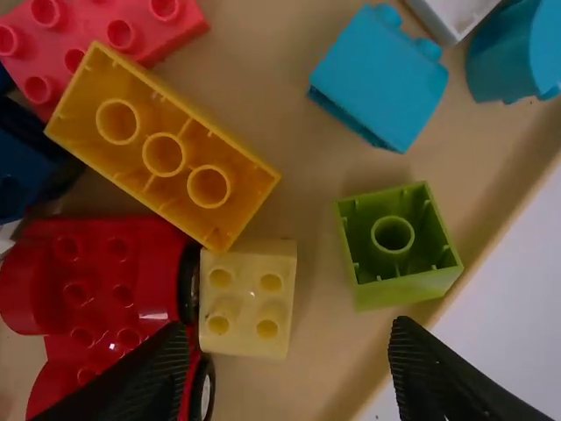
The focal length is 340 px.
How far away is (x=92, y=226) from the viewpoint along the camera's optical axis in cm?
11.3

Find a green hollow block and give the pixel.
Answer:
[399, 246]

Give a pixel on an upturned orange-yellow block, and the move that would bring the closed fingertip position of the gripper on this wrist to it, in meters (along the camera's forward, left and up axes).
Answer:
(167, 145), offset (0.010, 0.037, 0.056)

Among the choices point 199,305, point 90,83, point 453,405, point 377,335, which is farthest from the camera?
point 377,335

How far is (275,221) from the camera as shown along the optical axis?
132mm

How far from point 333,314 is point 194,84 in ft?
0.34

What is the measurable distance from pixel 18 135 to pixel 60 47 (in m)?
0.03

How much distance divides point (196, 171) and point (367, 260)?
6.3cm

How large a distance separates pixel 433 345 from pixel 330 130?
0.08 metres

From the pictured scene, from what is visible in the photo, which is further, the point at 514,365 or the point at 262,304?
the point at 514,365

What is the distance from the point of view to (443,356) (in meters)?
0.07

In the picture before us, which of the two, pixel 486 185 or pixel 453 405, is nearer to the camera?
pixel 453 405

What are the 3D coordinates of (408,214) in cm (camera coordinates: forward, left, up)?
(11.8, -4.2, 0.0)

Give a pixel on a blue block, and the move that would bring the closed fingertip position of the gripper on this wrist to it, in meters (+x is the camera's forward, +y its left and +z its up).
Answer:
[381, 79], offset (-0.002, -0.025, 0.071)

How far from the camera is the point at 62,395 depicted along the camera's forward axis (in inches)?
4.72

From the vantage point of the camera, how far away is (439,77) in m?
0.10

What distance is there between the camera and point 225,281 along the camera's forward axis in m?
0.12

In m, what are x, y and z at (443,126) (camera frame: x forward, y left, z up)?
(0.121, -0.055, 0.031)

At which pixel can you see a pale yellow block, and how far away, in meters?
(247, 303), 0.117 meters

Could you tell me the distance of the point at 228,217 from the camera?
110mm

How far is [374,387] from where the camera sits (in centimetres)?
13.9

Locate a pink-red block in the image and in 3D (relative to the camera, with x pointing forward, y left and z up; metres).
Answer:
[106,36], at (0.103, 0.055, 0.054)
